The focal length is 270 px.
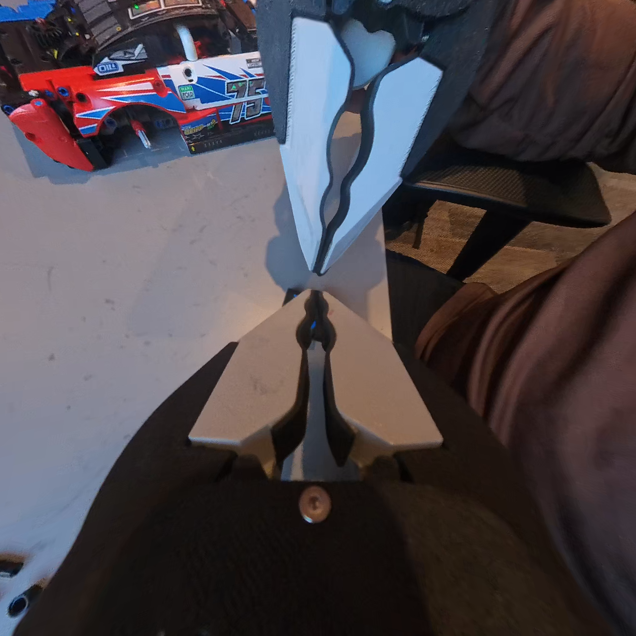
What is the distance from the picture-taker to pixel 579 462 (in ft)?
0.495

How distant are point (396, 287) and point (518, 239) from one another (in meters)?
1.258

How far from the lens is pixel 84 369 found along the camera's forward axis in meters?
0.157

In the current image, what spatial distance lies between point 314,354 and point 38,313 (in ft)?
0.563

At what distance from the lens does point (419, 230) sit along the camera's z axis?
1119 mm

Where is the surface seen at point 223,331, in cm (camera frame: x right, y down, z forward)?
(-6.3, 0.9, 17.8)

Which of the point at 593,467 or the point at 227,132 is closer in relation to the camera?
the point at 593,467

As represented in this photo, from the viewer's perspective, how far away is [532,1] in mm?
179

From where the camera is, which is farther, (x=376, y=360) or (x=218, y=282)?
(x=218, y=282)

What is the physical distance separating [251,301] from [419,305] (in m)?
0.206

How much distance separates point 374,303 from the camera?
20.3 centimetres

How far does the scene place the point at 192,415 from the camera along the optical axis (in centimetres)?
7.0

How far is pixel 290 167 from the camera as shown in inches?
4.90

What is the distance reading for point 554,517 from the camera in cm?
15.5

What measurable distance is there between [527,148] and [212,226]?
1.008ft

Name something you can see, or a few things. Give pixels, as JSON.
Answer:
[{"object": "race car model", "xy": [144, 103]}]

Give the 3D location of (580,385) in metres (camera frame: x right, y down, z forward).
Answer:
(0.158, 0.041, 0.160)
